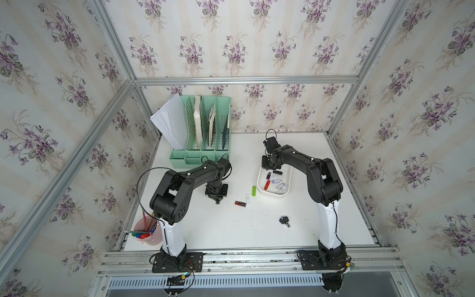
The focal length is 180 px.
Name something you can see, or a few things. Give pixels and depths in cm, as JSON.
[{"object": "lilac white usb drive", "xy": [282, 185], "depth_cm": 97.1}, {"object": "red swivel usb drive", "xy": [242, 204], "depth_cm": 90.5}, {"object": "red usb stick", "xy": [266, 187], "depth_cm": 96.2}, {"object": "pink pen cup", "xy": [148, 231], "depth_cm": 77.3}, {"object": "brown edge book", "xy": [211, 121], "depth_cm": 100.0}, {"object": "green desk file organizer", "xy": [208, 122], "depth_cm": 101.3}]
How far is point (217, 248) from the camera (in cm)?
78.6
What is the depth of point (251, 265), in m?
0.744
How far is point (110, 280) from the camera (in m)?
0.710
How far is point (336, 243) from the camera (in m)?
0.644
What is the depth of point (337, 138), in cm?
122.1
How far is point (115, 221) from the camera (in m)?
0.837
